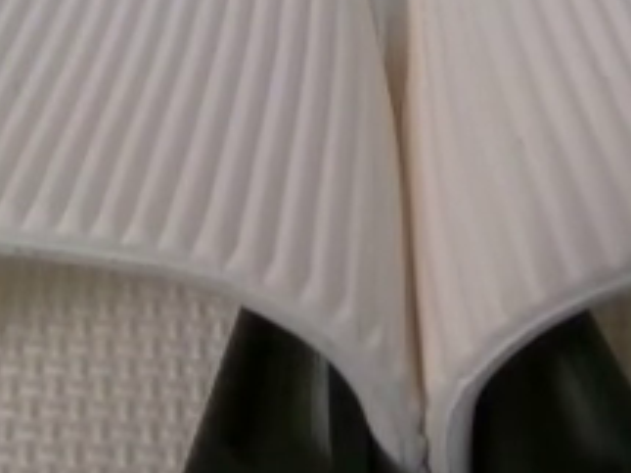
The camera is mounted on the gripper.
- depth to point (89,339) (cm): 13.6
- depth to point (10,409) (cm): 13.3
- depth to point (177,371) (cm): 13.2
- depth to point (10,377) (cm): 13.5
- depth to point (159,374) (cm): 13.3
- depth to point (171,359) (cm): 13.3
